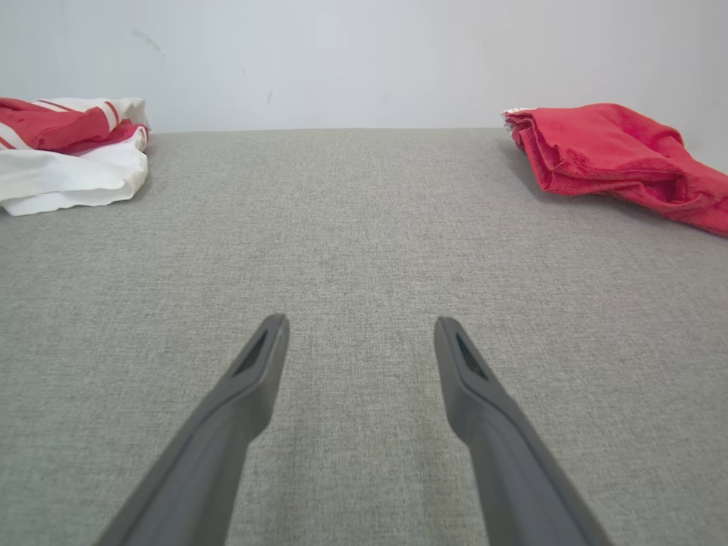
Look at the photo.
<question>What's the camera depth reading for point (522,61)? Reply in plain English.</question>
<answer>The camera sees point (522,61) at a depth of 0.544 m.</answer>
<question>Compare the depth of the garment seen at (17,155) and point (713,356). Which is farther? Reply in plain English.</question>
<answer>Of the garment seen at (17,155) and point (713,356), the one with the larger depth is the garment seen at (17,155).</answer>
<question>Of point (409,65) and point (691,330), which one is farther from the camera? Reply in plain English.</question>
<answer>When point (691,330) and point (409,65) are compared by camera distance, the farther is point (409,65).</answer>
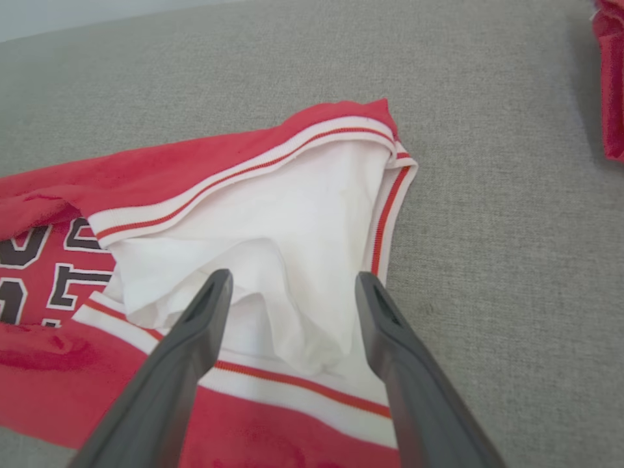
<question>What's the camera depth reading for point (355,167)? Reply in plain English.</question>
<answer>The camera sees point (355,167) at a depth of 0.155 m.</answer>
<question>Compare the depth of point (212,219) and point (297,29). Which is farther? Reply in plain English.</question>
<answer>Of point (212,219) and point (297,29), the one with the larger depth is point (297,29).</answer>
